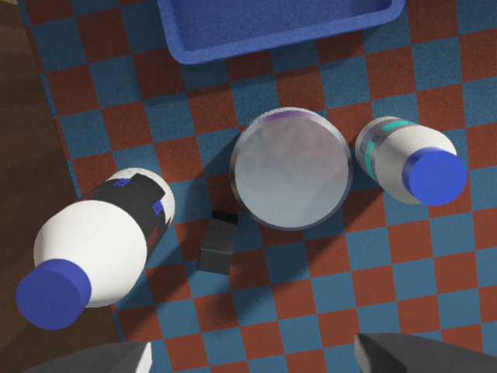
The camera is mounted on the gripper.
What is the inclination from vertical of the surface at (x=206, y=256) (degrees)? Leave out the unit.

90

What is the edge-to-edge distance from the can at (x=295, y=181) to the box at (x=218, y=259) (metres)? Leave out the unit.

0.013

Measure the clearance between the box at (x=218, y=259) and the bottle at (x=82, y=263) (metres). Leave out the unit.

0.029

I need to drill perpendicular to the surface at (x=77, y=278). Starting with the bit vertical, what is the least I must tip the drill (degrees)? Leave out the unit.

90

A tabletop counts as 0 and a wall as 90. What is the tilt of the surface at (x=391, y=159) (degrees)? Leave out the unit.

63

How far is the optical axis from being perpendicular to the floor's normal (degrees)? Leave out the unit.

76

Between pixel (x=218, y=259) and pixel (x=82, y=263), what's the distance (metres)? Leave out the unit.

0.084

